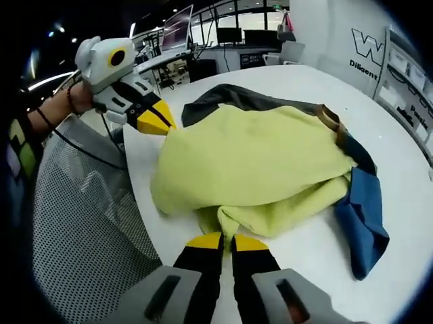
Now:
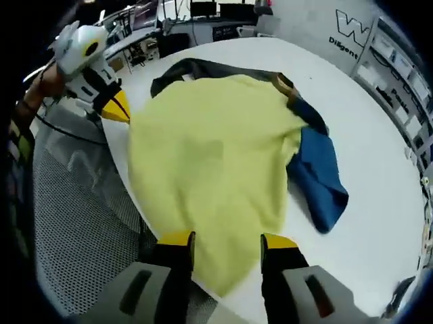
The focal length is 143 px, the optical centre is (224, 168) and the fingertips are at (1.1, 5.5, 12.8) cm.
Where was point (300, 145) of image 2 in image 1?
[350, 186]
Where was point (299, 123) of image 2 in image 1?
[349, 163]
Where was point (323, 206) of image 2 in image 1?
[363, 250]
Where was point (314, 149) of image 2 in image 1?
[364, 190]
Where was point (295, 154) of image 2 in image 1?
[344, 195]
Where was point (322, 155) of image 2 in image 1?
[370, 197]
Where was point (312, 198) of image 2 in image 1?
[355, 241]
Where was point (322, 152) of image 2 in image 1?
[370, 194]
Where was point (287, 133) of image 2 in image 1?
[338, 173]
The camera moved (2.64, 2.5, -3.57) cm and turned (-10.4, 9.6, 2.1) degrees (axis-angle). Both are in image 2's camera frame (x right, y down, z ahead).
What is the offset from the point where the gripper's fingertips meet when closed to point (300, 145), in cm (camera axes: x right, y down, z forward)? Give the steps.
Match in image 1: (350, 186)
Lens distortion: too large to triangulate
Depth: about 18.9 cm
Right of the camera: about 11.2 cm
Down from the camera: about -3.5 cm
Offset = (right, down, depth) - fingertips = (11.2, -3.5, 18.9) - (1.1, 5.5, 12.8) = (10.1, -9.0, 6.1) cm
Between the fingers? no
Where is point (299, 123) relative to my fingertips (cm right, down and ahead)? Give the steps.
Match in image 1: (349, 163)
Lens distortion: too large to triangulate
Depth: about 23.5 cm
Right of the camera: about 14.1 cm
Down from the camera: about -8.5 cm
Offset = (right, down, depth) - fingertips = (14.1, -8.5, 23.5) - (1.1, 5.5, 12.8) = (13.0, -14.0, 10.7) cm
Between the fingers? no
